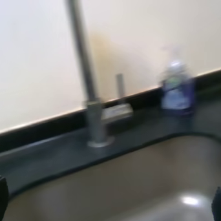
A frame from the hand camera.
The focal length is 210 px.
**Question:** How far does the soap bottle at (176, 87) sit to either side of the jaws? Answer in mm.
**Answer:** 142 mm right

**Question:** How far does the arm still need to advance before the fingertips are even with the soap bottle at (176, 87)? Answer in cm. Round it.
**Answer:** 39 cm

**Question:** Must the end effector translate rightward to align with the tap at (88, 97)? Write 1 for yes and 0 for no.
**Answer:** 0

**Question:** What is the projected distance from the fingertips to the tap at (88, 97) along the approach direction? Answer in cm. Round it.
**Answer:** 31 cm

